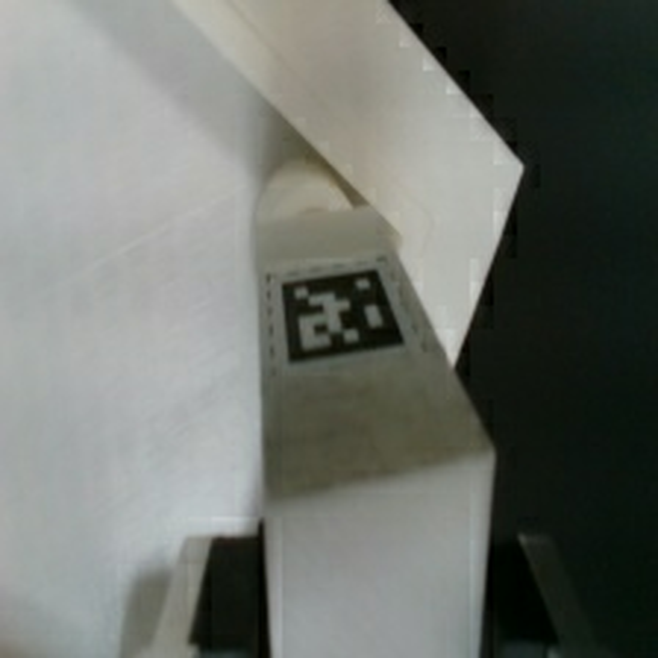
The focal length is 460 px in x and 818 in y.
(1) Check whether the distance from the camera to the spot at pixel (142, 580) exceeds 70 millimeters.
Solution: yes
(2) The spot at pixel (177, 51) and the spot at pixel (503, 468): how much farther off is the second one? A rough figure will do. Use a full sentence.
Solution: Along the optical axis, the spot at pixel (503, 468) lies beyond the spot at pixel (177, 51) by 52 millimeters.
(3) does the spot at pixel (30, 127) sit closer to the lens than the spot at pixel (486, 45) does
Solution: yes
(4) Distance of the spot at pixel (98, 80) from camera < 57 millimeters?
Solution: no
